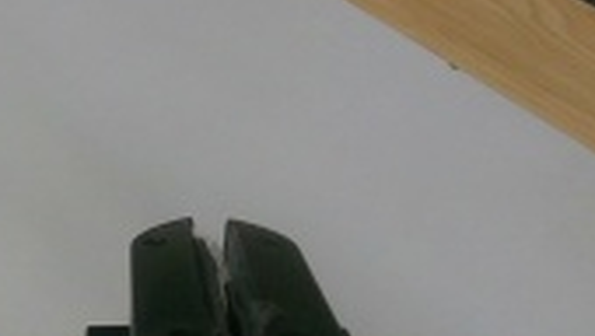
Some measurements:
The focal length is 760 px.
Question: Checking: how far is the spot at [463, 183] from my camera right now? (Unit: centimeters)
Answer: It's 25.8 centimeters away.

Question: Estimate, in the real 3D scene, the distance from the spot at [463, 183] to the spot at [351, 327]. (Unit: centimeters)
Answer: It's about 6.7 centimeters.

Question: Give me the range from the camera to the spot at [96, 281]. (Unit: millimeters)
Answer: 212 millimeters from the camera.

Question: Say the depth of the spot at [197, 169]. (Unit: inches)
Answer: Somewhere near 9.7 inches.

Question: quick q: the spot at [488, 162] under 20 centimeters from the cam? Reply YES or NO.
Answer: NO

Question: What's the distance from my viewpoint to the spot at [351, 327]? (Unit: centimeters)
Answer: It's roughly 21.7 centimeters from the lens.

